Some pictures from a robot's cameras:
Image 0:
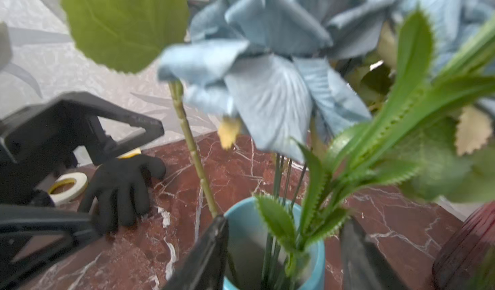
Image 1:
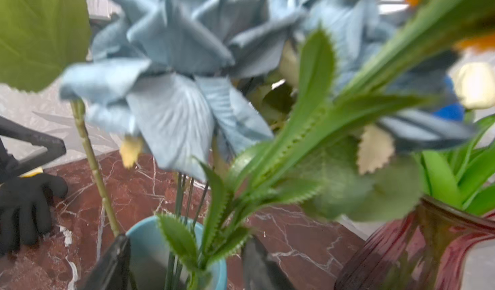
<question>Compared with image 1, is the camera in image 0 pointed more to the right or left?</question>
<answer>left</answer>
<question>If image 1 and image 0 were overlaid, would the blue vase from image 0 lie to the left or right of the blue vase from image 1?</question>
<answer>right</answer>
